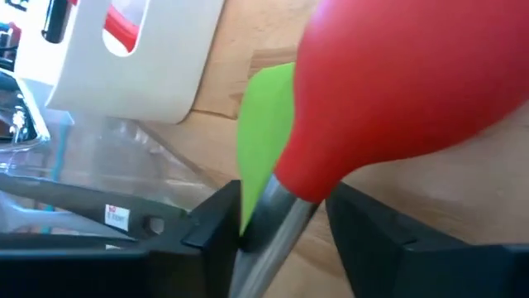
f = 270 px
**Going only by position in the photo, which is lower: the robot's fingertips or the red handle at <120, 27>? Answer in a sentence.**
In the photo, the robot's fingertips appear lower than the red handle at <120, 27>.

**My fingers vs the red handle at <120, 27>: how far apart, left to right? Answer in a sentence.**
I'd say 124 mm left.

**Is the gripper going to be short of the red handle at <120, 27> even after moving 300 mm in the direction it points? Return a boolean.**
false

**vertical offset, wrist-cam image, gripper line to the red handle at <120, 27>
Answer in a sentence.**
That's 69 mm up, gripper frame.

